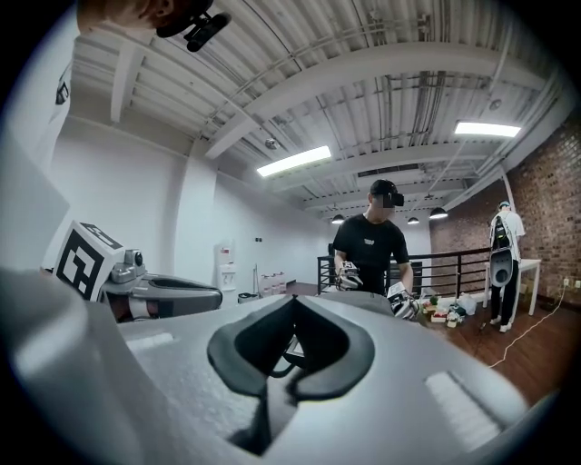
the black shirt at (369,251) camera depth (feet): 2.8
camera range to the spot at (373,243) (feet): 2.8
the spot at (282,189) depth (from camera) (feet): 11.2
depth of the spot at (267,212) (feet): 11.4
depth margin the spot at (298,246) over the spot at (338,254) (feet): 11.6
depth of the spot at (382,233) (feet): 2.8
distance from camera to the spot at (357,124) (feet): 5.6
